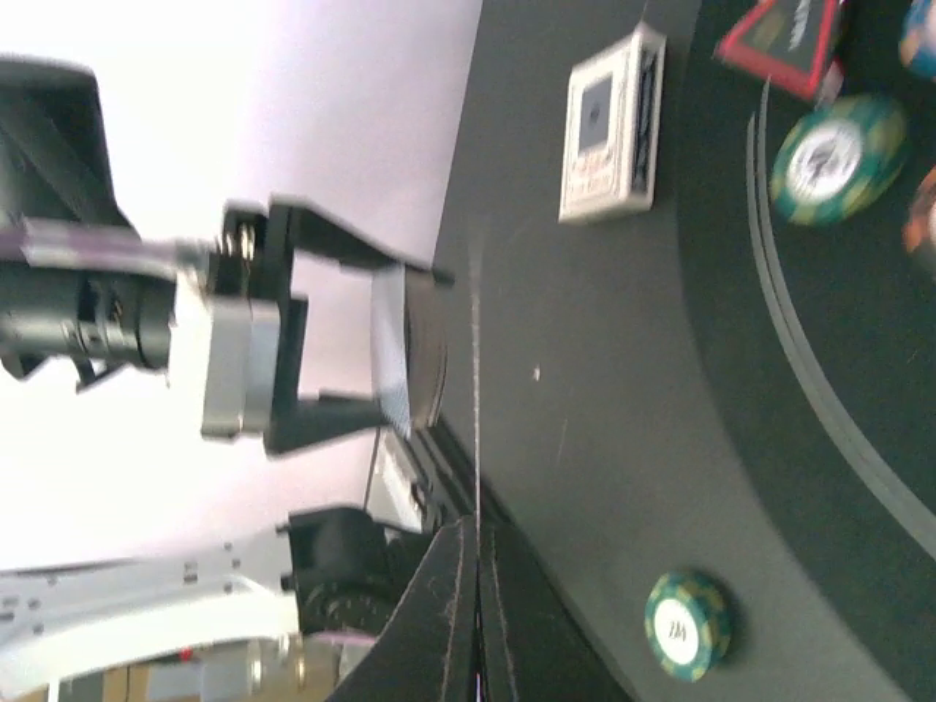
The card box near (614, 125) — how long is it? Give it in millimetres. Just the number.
95
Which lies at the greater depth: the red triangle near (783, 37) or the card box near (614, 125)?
card box
